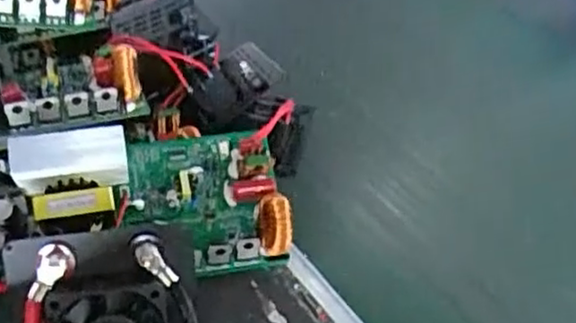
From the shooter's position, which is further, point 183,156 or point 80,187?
point 183,156

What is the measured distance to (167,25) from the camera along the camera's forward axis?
606 millimetres

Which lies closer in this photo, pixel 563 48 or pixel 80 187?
pixel 80 187

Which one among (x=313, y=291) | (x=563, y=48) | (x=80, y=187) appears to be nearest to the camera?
(x=80, y=187)

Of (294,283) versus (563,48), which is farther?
(563,48)

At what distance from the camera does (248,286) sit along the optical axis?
0.459 meters

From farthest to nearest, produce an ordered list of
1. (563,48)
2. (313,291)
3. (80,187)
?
1. (563,48)
2. (313,291)
3. (80,187)

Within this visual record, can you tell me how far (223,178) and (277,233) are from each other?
6.1 cm

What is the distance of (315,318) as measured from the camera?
440mm

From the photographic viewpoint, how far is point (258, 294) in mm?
452

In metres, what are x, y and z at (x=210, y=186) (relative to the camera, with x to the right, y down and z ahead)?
(-0.054, 0.017, 0.472)

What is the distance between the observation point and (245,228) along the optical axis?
468mm

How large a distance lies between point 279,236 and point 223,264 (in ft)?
0.139

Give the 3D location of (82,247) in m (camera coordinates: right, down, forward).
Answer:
(-0.108, 0.045, 0.357)

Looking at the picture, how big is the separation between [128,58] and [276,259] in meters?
0.172

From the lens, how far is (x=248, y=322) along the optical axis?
43.2 cm

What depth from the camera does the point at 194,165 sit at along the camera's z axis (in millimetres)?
477

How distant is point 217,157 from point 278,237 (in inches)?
2.97

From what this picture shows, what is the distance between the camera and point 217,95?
55.2 cm

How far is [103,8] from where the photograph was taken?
600mm

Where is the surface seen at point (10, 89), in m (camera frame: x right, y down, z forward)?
(-0.196, -0.050, 0.477)

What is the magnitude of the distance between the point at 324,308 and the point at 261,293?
0.042 m

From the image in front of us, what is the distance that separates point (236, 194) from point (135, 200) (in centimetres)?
6.8
